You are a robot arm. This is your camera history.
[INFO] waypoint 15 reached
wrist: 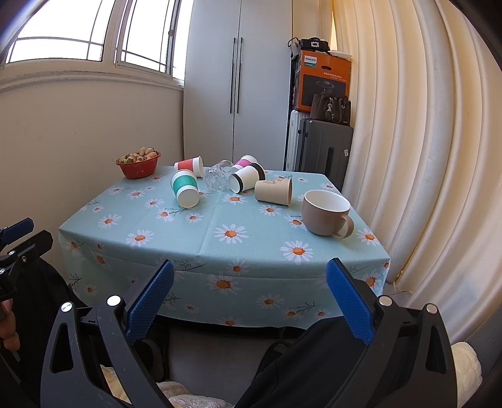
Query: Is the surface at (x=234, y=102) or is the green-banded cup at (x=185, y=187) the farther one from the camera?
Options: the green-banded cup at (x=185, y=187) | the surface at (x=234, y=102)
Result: the surface at (x=234, y=102)
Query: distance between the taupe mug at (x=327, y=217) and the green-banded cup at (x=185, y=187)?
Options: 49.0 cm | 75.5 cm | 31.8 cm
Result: 31.8 cm
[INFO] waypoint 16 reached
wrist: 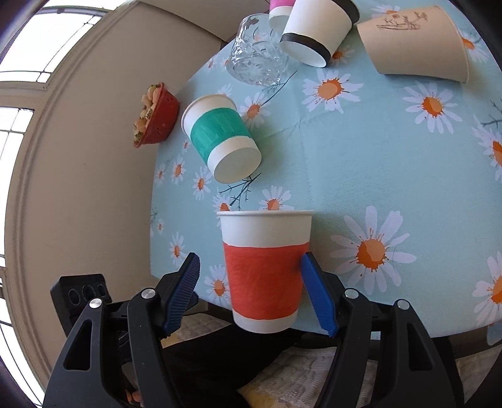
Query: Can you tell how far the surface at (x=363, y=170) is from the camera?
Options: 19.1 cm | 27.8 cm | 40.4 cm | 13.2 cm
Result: 13.2 cm
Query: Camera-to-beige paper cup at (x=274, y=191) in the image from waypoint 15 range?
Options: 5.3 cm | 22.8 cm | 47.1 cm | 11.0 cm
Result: 47.1 cm
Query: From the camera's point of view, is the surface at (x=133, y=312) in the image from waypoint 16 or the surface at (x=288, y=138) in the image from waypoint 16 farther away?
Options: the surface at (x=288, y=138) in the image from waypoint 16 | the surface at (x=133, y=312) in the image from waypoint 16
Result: the surface at (x=288, y=138) in the image from waypoint 16
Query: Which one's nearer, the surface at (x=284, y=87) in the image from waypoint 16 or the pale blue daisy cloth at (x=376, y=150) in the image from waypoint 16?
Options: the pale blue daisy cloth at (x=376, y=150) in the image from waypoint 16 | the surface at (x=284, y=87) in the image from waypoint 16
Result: the pale blue daisy cloth at (x=376, y=150) in the image from waypoint 16
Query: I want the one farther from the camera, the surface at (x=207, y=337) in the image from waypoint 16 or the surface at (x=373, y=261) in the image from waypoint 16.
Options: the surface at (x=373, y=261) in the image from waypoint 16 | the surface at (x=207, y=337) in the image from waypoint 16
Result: the surface at (x=207, y=337) in the image from waypoint 16
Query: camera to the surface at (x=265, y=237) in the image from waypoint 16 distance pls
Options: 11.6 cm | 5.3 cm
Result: 11.6 cm
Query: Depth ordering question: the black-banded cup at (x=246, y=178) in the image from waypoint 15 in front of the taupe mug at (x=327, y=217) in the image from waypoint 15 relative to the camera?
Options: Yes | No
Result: No
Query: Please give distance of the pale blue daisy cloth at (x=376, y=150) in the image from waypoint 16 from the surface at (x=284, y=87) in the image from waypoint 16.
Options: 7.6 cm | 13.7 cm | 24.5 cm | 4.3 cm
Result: 13.7 cm
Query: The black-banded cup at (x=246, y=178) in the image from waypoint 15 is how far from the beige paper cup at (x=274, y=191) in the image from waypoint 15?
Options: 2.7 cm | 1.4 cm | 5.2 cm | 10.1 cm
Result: 10.1 cm
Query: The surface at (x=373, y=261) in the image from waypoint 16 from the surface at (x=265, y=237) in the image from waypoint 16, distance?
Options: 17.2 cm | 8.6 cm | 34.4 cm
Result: 8.6 cm
